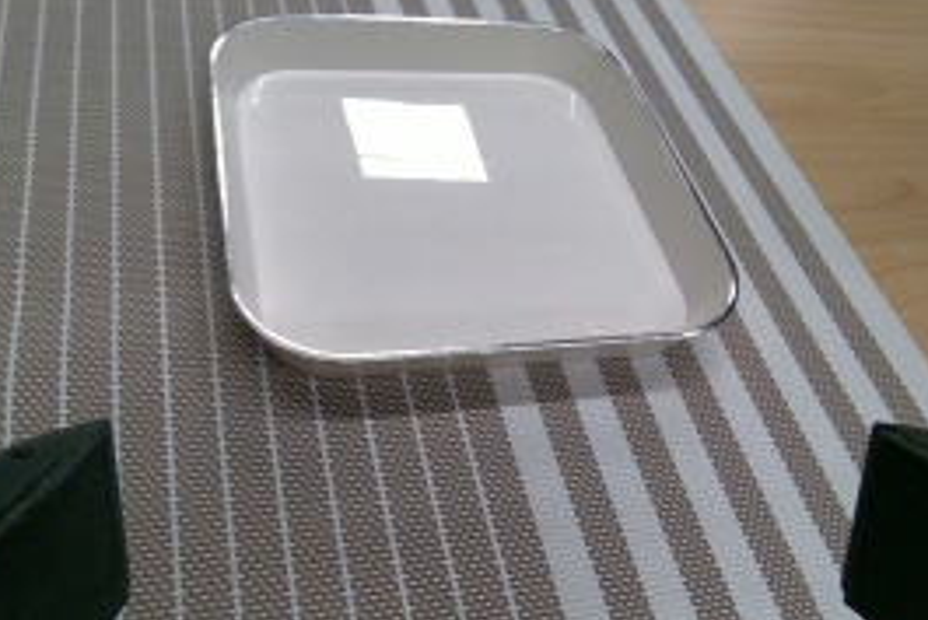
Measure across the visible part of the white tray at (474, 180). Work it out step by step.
Physical size: about 15.1 cm
Opposite edges: (224, 202), (678, 169)
Apparent size = sqrt((678 - 224)^2 + (202 - 169)^2) = 455 px
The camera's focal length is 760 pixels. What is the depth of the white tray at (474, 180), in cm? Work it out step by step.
Distance = focal length * physical size / apparent size = 760 * 15.1 / 455 = 25.2 cm
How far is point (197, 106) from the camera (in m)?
0.260
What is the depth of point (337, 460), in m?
0.196
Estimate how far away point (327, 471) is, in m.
0.194
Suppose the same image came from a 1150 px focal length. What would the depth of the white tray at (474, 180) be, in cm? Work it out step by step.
Distance = focal length * physical size / apparent size = 1150 * 15.1 / 455 = 38.2 cm
